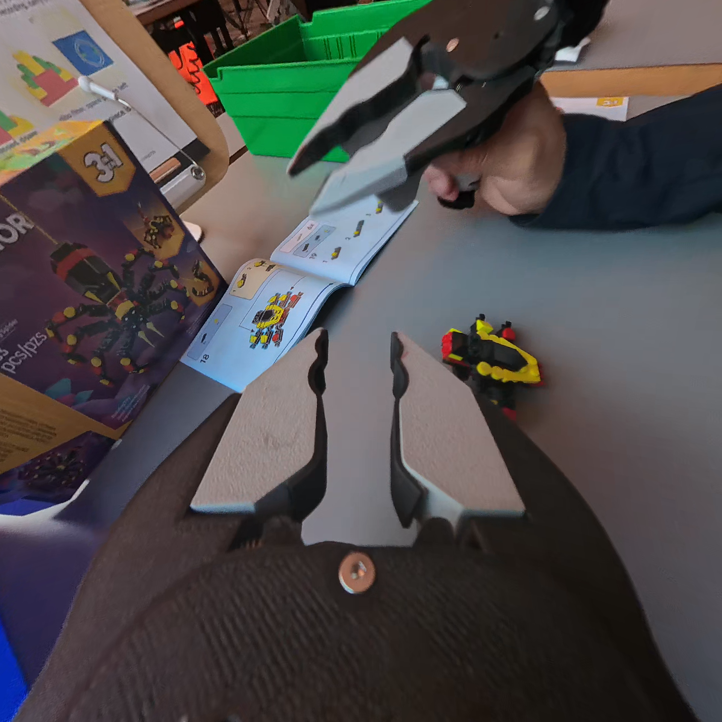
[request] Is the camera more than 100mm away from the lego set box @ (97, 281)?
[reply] Yes.
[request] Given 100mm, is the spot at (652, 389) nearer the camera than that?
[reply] No.
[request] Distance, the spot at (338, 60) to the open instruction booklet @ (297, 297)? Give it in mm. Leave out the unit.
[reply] 246
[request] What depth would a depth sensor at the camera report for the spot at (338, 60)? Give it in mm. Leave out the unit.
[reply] 293
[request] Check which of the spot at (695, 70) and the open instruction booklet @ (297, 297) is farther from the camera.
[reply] spot at (695, 70)
